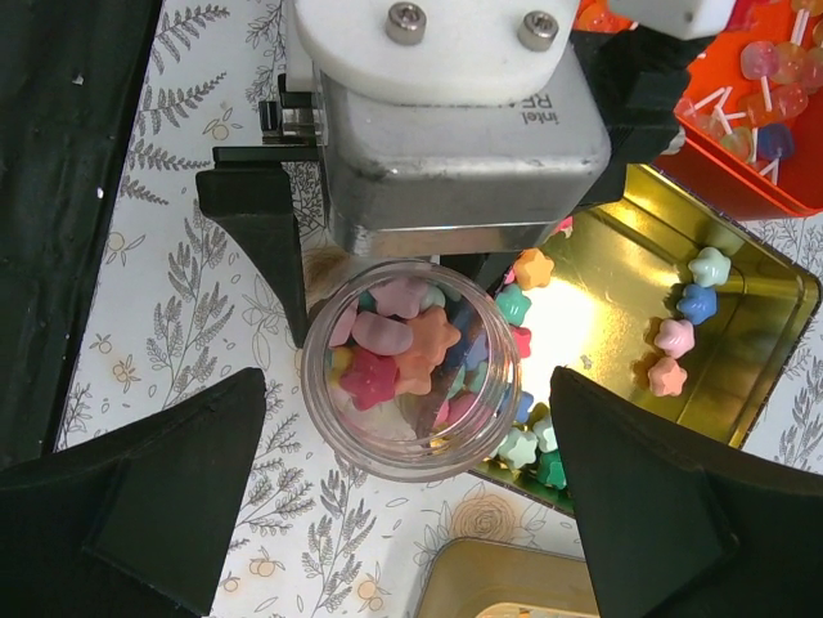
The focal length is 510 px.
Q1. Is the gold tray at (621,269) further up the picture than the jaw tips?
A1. yep

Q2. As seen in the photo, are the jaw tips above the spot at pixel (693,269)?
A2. nope

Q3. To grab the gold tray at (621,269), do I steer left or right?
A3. right

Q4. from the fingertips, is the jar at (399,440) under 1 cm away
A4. nope

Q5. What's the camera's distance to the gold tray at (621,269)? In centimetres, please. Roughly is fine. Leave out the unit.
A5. 30

